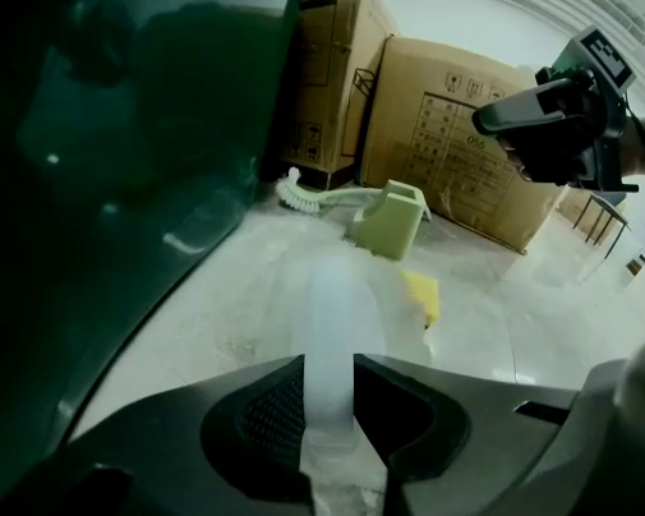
- Tell me which of point x=409, y=139 and point x=156, y=302 sits nearer to the lens.
[1] point x=156, y=302 [2] point x=409, y=139
- [1]
- What's the camera depth reading for point x=425, y=215?
[1] 0.447 meters [2] 0.854 meters
- [1]
- If I'm looking through this camera, how far away is point x=159, y=211?
[1] 0.257 meters [2] 0.157 meters [3] 0.695 meters [4] 0.423 meters
- [2]
- Please estimate how far point x=409, y=139 lies from point x=381, y=153.
[1] 0.326 meters [2] 0.168 meters [3] 0.632 meters [4] 0.087 meters
- [4]
- Tell me which of point x=309, y=98 and point x=493, y=374 sits nearer to the lens.
[1] point x=493, y=374 [2] point x=309, y=98
- [1]
- depth of point x=381, y=153
[1] 0.493 meters [2] 0.305 meters
- [1]
- So how far is point x=309, y=98 from point x=159, y=211?
[1] 0.398 meters [2] 0.781 meters [3] 0.202 meters [4] 0.103 meters
- [1]
